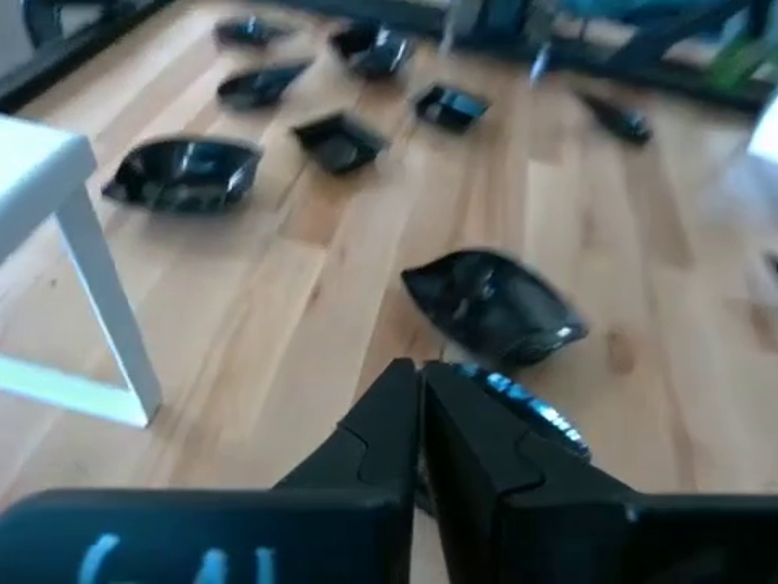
(1) Is the rounded dish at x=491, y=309 positioned less than 9 centimetres from the arm's fingertips?
Solution: no
